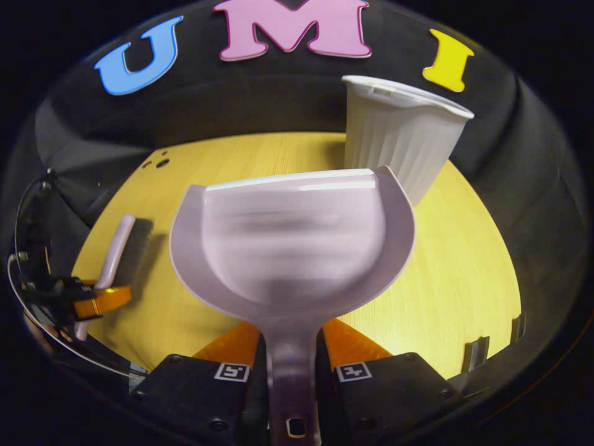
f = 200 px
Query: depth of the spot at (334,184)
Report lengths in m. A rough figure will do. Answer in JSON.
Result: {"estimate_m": 0.18}
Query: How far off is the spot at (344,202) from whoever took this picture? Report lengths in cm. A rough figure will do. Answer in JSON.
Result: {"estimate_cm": 17}
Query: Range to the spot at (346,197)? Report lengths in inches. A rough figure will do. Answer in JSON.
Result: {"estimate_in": 7}
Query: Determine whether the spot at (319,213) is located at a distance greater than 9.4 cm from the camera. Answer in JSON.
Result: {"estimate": true}
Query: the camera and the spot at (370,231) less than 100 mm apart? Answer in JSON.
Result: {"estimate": false}
